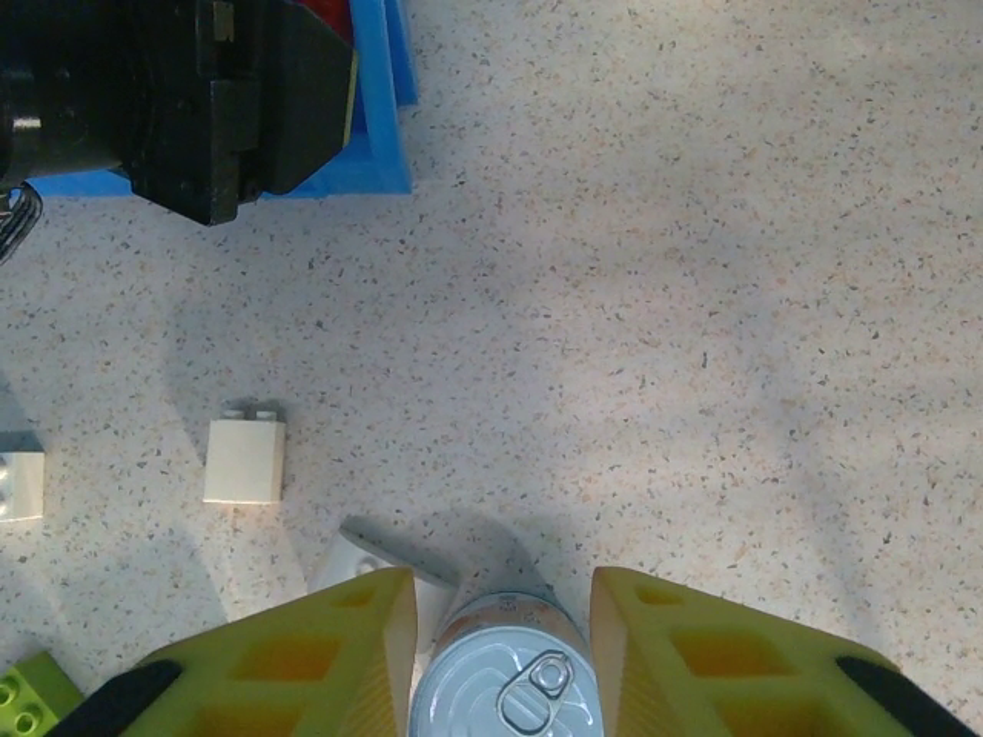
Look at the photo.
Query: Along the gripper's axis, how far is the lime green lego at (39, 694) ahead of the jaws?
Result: 104 millimeters more.
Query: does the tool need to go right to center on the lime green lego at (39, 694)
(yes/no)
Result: No.
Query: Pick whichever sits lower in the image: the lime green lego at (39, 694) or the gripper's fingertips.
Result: The lime green lego at (39, 694) is lower in the image.
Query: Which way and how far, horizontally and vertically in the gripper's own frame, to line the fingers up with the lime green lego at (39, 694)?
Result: Shift 202 millimeters to the left and 170 millimeters down.
